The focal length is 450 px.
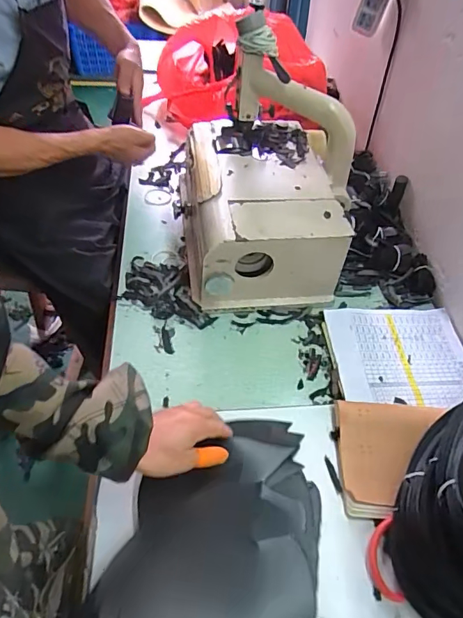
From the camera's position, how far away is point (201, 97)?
3.182 ft

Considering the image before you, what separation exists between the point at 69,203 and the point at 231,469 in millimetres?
558

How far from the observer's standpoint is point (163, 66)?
105.3 cm

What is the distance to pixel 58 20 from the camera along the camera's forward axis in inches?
25.95

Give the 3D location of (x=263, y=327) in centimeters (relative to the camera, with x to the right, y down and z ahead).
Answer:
(5.1, 2.9, 70.4)

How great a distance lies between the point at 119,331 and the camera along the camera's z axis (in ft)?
2.241

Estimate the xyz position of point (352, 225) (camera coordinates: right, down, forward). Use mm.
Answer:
(183, -127, 669)

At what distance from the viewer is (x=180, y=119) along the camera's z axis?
39.76 inches

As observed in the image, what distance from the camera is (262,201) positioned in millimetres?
672

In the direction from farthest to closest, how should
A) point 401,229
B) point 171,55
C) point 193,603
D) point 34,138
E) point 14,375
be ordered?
1. point 171,55
2. point 401,229
3. point 34,138
4. point 193,603
5. point 14,375

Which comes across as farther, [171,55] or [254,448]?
[171,55]

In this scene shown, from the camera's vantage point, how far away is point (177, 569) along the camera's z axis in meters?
0.457

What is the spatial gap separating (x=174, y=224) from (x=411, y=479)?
56.1 cm

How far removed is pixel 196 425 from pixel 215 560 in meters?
0.132

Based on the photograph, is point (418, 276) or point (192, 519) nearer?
point (192, 519)

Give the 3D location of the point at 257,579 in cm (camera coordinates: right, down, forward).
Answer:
(2.6, 26.2, 44.4)

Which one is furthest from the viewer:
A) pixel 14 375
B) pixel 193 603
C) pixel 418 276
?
pixel 418 276

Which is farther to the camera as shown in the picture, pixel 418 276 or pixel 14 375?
pixel 418 276

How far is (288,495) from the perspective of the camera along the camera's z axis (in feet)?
1.737

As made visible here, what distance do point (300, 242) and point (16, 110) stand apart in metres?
0.486

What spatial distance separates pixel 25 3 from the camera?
1.946 feet

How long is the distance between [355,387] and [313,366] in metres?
0.068

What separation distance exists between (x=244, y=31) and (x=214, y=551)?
677 millimetres
